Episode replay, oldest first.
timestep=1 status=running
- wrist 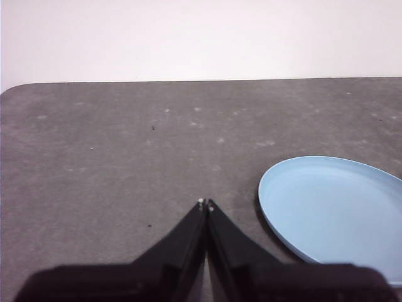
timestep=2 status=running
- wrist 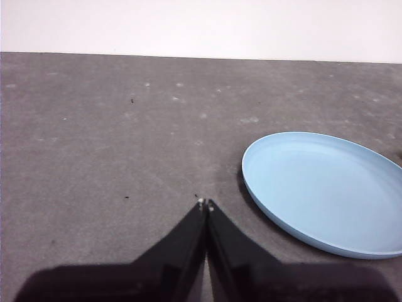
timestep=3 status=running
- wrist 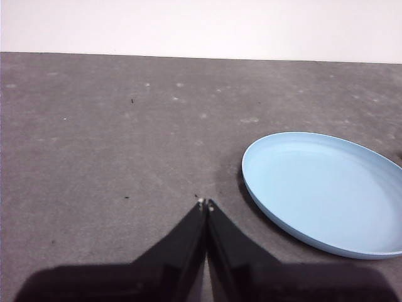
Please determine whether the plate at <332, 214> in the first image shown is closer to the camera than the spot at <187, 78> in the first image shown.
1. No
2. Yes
2.
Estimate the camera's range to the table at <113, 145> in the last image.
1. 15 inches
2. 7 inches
1.
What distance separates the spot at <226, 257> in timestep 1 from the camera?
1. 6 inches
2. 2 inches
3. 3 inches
3.
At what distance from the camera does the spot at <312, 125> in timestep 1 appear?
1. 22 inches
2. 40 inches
1.
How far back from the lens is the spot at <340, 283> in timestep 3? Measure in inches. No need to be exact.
2 inches
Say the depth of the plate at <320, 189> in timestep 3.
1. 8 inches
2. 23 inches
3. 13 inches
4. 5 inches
3.
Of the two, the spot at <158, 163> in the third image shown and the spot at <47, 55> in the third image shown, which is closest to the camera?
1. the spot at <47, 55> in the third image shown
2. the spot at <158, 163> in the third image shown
2.
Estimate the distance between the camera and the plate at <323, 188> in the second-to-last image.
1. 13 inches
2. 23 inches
1.
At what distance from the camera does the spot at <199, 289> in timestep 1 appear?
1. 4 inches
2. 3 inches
1.
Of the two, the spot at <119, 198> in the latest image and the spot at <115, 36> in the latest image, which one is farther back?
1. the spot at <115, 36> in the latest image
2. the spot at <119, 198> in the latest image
1.
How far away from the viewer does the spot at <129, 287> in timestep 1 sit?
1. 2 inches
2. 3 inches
1.
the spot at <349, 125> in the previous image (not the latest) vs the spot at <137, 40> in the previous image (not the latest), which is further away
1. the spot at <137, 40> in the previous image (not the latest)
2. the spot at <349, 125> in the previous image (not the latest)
1.
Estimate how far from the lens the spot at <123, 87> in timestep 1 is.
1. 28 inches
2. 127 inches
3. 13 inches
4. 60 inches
1.
